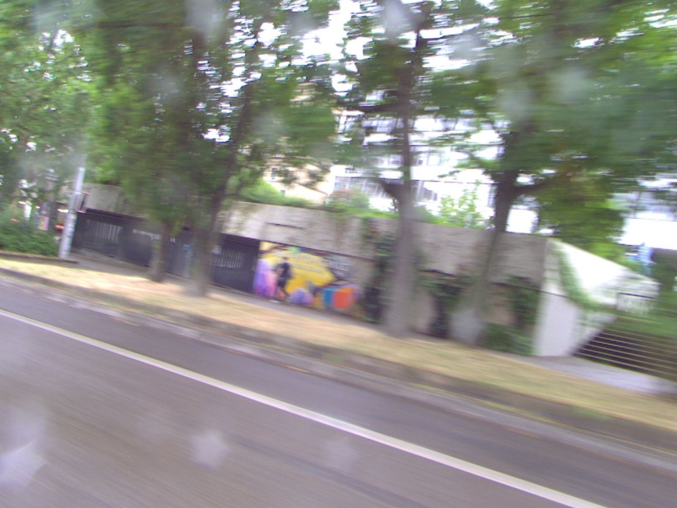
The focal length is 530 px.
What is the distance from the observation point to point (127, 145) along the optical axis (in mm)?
13511

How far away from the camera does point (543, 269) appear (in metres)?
15.8

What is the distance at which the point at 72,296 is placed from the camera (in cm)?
1125

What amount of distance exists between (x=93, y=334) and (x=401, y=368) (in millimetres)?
4782

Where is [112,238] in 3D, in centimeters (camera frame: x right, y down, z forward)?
(-1455, -95, 3387)

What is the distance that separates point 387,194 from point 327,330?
2.79 m

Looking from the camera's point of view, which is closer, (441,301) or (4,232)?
(441,301)

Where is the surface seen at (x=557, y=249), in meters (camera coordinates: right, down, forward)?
(6.44, -0.12, 15.88)

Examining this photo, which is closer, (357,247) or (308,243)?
(357,247)

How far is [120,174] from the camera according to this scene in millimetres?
13070

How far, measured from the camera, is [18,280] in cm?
1256

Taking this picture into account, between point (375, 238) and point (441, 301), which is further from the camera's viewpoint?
point (375, 238)

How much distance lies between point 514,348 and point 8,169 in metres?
23.7

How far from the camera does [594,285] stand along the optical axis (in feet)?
58.8

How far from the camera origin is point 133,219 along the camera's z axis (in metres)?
34.6

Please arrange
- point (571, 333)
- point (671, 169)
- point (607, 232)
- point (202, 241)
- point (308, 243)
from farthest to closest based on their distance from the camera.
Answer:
point (308, 243)
point (571, 333)
point (202, 241)
point (607, 232)
point (671, 169)

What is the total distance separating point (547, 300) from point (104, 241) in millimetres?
28749

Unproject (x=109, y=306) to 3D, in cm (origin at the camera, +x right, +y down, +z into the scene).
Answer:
(-466, 104, 1072)

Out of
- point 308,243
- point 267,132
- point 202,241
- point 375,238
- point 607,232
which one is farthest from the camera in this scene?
point 308,243

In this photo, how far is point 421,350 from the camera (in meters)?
9.26

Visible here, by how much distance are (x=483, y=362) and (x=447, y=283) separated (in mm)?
8413

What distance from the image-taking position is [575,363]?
15.2m

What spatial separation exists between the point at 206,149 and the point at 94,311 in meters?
4.84
